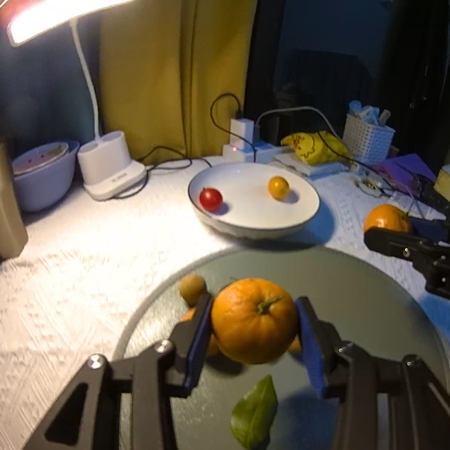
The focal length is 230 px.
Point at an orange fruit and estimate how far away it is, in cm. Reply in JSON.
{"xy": [255, 321], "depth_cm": 9.6}
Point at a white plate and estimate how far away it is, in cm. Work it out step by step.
Pixel: (249, 213)
Edge pixels: (188, 194), (318, 208)
Size in pixels = sqrt((318 - 188)^2 + (208 - 194)^2) = 131 px
Actual size: about 16.9 cm
Distance = focal length * actual size / size in pixels = 230 * 16.9 / 131 = 29.7 cm
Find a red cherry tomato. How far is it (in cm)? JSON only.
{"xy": [211, 199], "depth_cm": 28.3}
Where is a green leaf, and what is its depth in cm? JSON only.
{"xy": [253, 415], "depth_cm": 12.6}
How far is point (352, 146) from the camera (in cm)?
49.3
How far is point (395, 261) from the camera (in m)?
0.272
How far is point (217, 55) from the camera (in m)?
0.298
